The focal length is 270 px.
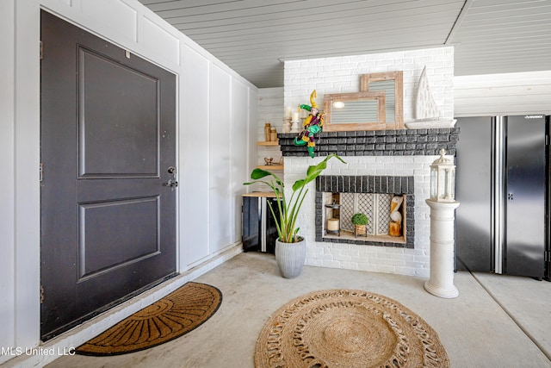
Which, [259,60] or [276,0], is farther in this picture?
[259,60]

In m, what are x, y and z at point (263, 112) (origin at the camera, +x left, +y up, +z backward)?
(0.18, 1.14, -4.27)

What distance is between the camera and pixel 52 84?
1526 mm

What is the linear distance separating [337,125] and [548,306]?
7.72ft

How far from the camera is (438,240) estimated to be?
92.3 inches

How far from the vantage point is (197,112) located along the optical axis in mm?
2793

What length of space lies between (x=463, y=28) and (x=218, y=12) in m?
2.12

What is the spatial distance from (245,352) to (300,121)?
7.77 feet

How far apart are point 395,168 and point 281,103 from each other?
209 cm

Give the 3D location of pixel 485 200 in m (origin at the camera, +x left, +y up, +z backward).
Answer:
(-2.22, -0.17, -2.83)

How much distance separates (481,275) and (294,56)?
3104mm

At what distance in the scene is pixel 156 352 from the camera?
157 centimetres

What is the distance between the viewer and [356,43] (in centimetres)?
268

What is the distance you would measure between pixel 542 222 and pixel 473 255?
2.36ft

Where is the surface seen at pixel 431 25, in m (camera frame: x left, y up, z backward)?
(-1.35, 1.36, -2.31)

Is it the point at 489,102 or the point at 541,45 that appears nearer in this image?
the point at 541,45

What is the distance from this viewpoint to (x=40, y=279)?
1.48 meters

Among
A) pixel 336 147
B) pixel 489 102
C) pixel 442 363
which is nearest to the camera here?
pixel 442 363

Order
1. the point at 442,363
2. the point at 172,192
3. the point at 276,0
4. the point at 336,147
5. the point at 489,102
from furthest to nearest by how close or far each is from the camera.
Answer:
the point at 489,102, the point at 336,147, the point at 172,192, the point at 276,0, the point at 442,363

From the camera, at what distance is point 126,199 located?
2.01 meters

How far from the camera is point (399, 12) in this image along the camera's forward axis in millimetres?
2146

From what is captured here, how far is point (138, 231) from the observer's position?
2117 millimetres

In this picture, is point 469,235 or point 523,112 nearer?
point 469,235
